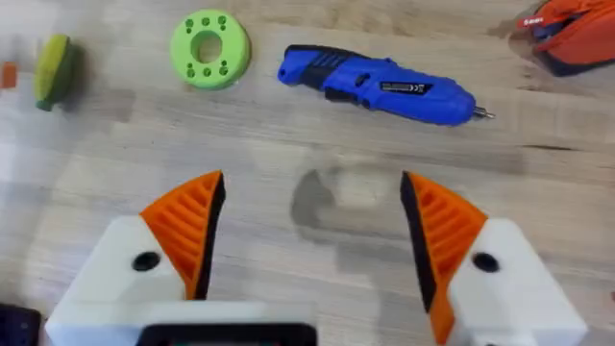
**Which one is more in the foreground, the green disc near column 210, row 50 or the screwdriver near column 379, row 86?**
The screwdriver.

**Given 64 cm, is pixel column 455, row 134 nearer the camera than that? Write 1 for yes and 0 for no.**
1

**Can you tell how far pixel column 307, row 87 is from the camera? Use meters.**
0.400 m.

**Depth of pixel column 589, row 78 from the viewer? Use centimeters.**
36.7 cm.

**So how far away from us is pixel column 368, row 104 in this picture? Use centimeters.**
36.1 cm.

